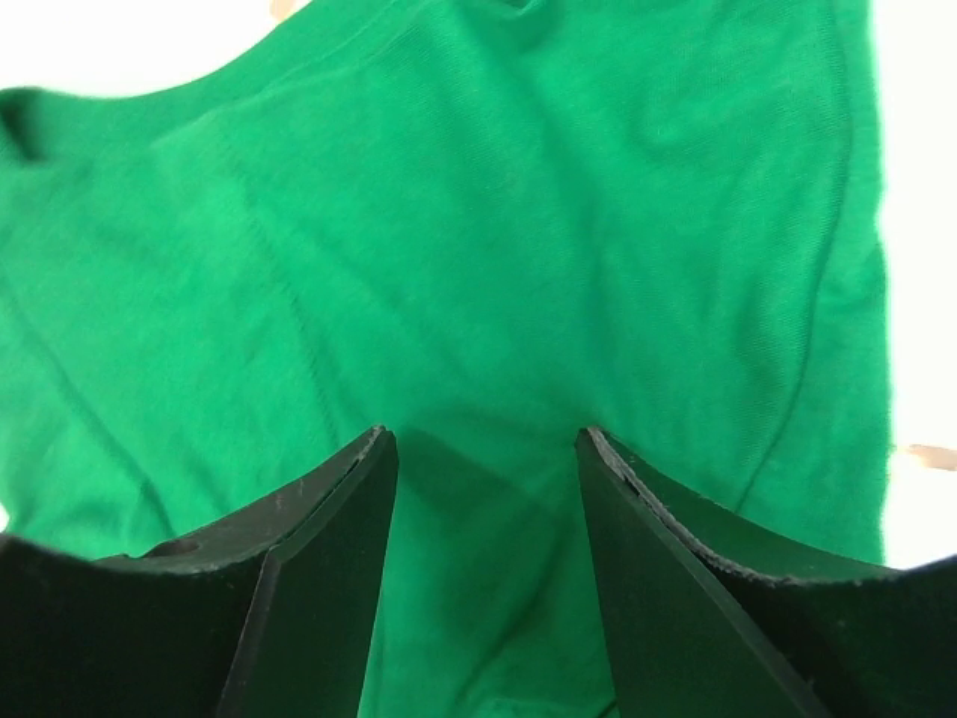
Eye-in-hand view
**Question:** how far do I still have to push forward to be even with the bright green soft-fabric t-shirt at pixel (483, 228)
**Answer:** 0.04 m

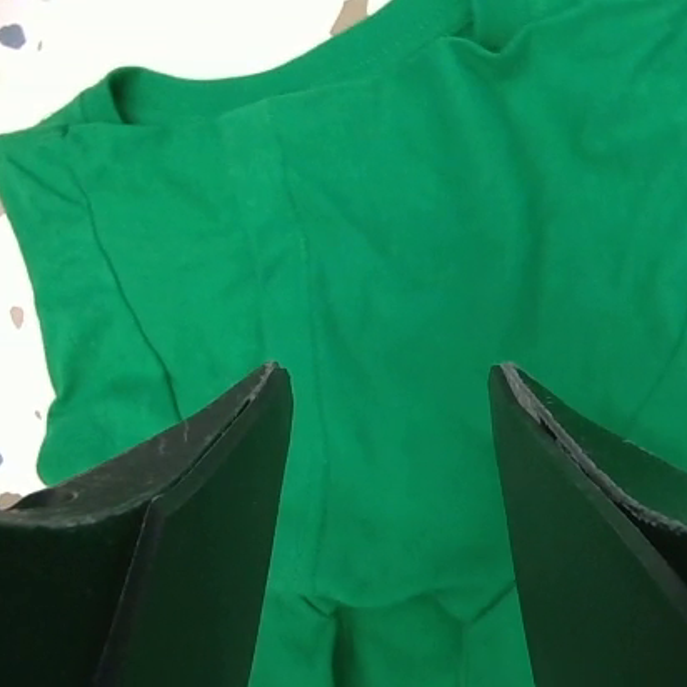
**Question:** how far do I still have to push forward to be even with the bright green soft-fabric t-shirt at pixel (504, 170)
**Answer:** 0.09 m

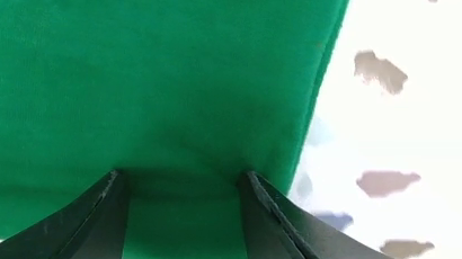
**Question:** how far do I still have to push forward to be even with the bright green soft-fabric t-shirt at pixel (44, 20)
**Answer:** 0.02 m

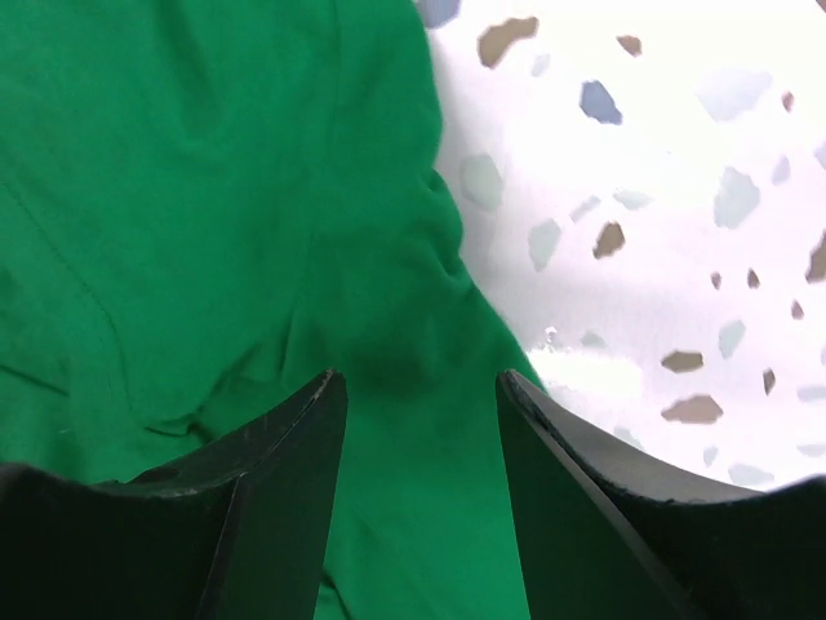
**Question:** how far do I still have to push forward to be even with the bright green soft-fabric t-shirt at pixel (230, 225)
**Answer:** 0.05 m

